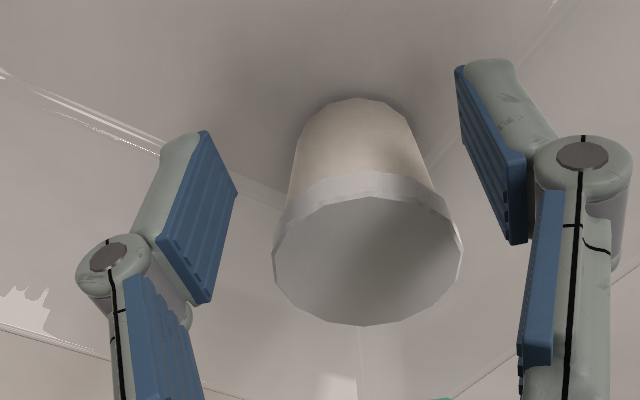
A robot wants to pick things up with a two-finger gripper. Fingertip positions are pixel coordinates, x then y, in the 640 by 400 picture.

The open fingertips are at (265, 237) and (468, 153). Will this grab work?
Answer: Yes

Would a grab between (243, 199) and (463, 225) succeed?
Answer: Yes

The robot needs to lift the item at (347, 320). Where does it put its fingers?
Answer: [[246, 209], [478, 188]]

